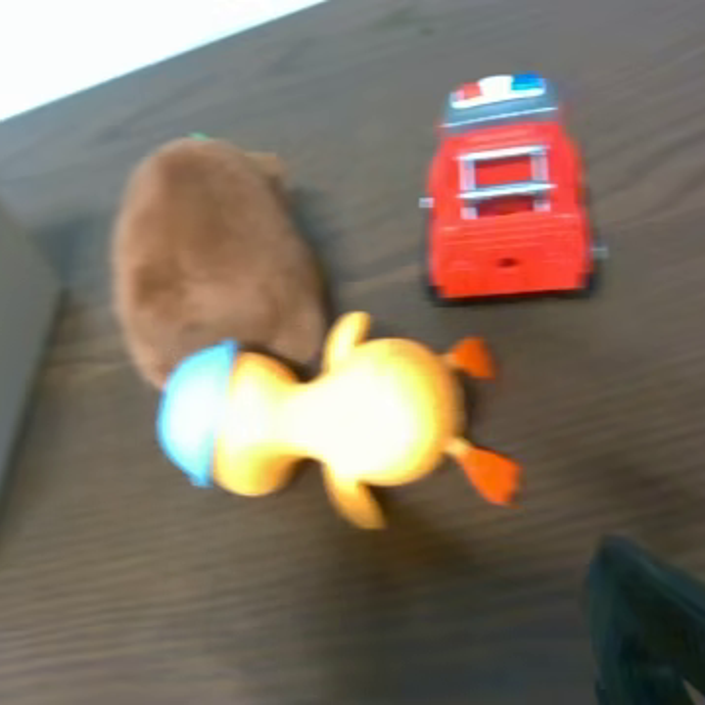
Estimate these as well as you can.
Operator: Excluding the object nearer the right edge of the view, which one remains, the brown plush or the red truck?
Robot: The brown plush
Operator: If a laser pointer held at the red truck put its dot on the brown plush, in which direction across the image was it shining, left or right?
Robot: Left
